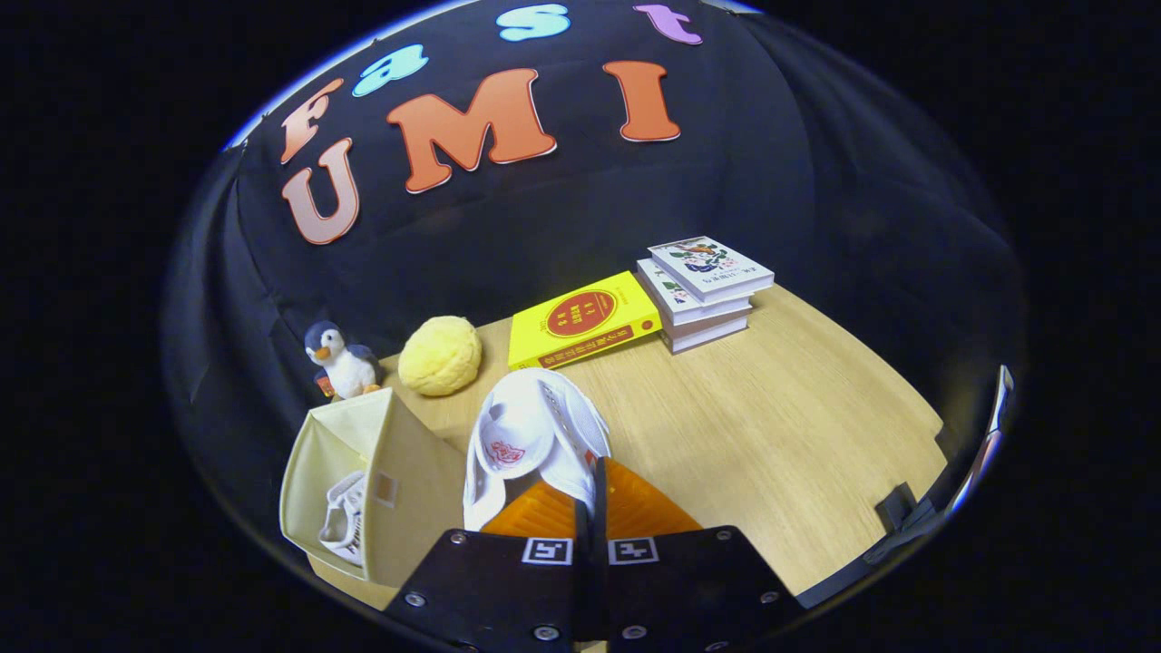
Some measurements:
Operator: Should a person facing the camera turn left to look at the storage box at [360, 433]?
Robot: no
Operator: If this photo were mirrored left to right, would the part of the storage box at [360, 433] end up on the right half?
Robot: yes
